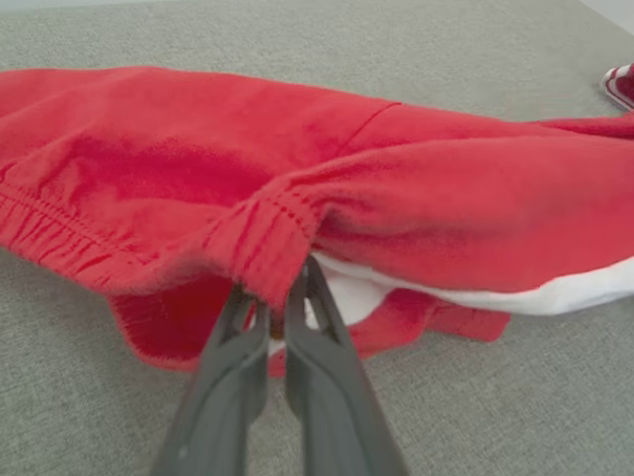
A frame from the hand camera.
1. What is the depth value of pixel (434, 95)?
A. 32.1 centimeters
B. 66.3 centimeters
A.
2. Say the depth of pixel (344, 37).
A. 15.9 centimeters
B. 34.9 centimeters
B.
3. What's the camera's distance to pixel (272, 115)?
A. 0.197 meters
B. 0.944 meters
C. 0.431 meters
A.
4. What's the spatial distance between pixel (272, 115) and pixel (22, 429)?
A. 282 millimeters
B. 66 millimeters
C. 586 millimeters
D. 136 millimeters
D.
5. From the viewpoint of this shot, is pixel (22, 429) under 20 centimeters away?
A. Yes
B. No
A.
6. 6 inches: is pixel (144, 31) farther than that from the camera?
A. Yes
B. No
A.
